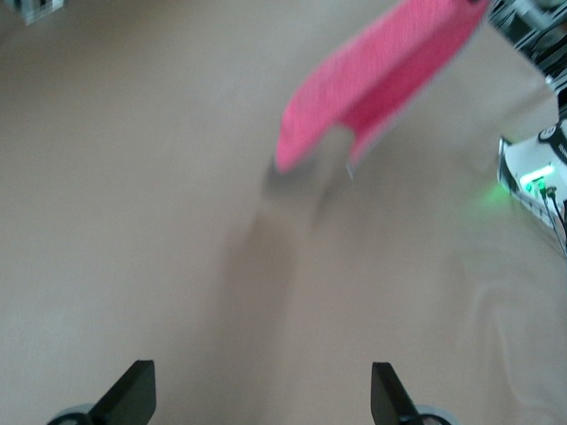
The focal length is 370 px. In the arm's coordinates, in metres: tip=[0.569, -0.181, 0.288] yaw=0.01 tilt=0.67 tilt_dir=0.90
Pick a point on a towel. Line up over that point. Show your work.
Towel: pixel (365, 82)
Going straight down, the gripper lands at: (163, 384)
Offset right in the image ≈ 0.149 m
Offset up in the image ≈ 0.304 m
Image right, in the arm's axes = (cos(yaw), sin(yaw)) = (cos(0.01), sin(0.01)) = (1.000, 0.010)
Image up, in the arm's axes = (-sin(yaw), cos(yaw)) = (-0.010, 1.000)
Move = offset right · image right + offset up · image up = 0.149 · (1.000, 0.010) + 0.304 · (-0.010, 1.000) = (0.146, 0.305) m
Goal = tip + move = (0.569, -0.181) + (0.146, 0.305) = (0.715, 0.124) m
Length of the move = √(0.146² + 0.305²) = 0.338 m
Lined up before moving (within 0.02 m)? 0.338 ≥ 0.02, so no
